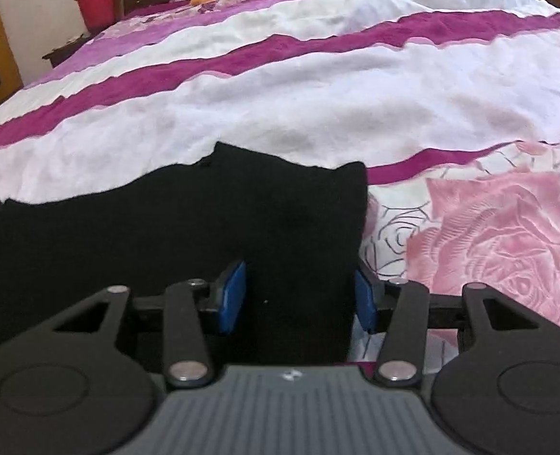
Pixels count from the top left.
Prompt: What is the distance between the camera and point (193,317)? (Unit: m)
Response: Depth: 0.080 m.

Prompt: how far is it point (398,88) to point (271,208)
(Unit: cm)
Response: approx 15.3 cm

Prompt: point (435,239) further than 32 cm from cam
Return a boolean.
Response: false

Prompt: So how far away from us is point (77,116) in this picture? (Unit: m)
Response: The camera is 0.376 m from point (77,116).

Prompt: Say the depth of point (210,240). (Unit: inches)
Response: Depth: 6.8 in.

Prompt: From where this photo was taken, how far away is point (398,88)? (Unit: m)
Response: The depth is 0.246 m.

